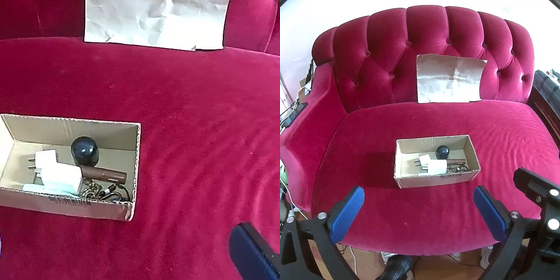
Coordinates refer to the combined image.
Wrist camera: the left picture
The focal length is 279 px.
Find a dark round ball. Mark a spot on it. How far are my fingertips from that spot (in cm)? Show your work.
Where the fingertips would meet: at (119, 221), depth: about 12.9 cm
Dark round ball: at (84, 148), depth: about 38.3 cm
Ahead = object depth - fingertip depth = 38.3 - 12.9 = 25.4 cm
Right of the fingertips: about -4.5 cm
Down from the fingertips: about -3.0 cm
Straight-line distance = sqrt(ahead^2 + right^2 + down^2) = sqrt(25.4^2 + (-4.5)^2 + (-3.0)^2) = 26.0 cm
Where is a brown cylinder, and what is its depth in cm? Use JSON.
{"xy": [106, 177], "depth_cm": 38.7}
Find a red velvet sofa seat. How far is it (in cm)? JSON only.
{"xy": [258, 147], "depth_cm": 41.3}
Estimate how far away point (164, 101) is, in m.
0.47
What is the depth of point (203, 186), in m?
0.38
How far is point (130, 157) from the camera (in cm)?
41.2
